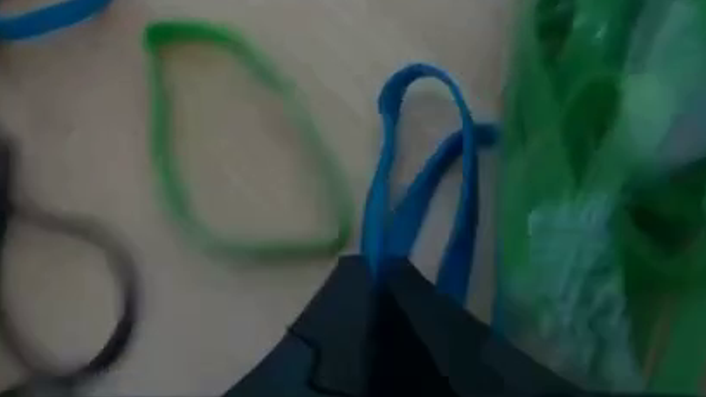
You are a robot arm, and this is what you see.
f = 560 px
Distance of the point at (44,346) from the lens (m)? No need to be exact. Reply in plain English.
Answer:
Approximately 0.11 m.
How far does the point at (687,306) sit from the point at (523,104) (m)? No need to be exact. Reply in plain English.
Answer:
They're about 0.04 m apart.
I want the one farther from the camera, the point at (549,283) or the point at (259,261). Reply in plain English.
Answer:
The point at (259,261) is farther.
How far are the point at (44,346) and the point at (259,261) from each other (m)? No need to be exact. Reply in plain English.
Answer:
roughly 0.05 m
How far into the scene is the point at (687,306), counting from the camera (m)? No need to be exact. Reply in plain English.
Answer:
Roughly 0.09 m from the viewpoint.
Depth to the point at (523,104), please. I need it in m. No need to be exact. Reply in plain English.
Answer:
Around 0.10 m.
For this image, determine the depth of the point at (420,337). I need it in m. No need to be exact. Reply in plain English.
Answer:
The camera is 0.07 m from the point at (420,337).
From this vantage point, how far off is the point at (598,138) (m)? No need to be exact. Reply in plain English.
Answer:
Maybe 0.10 m.
